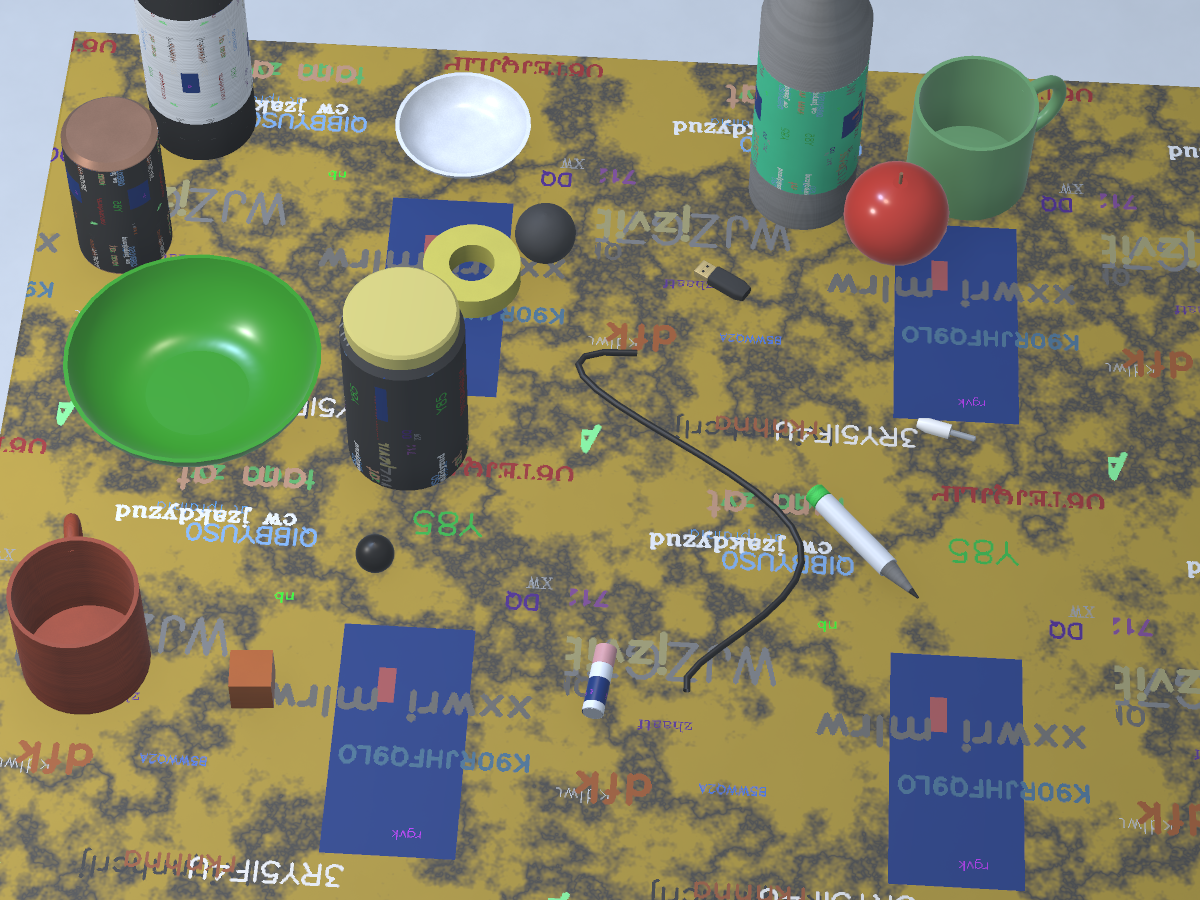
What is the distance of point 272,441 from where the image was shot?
2.44 m

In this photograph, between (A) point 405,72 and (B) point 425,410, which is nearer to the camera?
(B) point 425,410

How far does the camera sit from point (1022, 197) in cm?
256.7

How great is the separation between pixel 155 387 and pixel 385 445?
7.48 inches

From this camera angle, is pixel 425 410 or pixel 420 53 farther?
pixel 420 53

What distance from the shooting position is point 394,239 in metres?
2.54

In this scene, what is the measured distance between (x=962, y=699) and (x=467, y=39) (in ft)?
4.68

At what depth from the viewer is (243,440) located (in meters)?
2.43

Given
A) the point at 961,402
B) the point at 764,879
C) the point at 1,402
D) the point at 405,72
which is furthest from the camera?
the point at 1,402

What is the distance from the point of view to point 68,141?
243.0 cm

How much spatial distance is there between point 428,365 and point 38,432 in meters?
0.31

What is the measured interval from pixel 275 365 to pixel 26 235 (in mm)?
1036

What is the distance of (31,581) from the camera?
2305 mm

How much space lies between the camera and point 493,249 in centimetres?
251.1

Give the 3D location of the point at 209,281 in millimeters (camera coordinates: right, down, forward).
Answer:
(-270, -117, 2479)

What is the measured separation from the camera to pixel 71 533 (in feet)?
7.57

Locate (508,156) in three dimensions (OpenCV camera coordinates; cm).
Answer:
(-6.6, -21.0, 256.8)

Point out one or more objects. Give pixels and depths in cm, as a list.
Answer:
- battery (599, 681): 231.7 cm
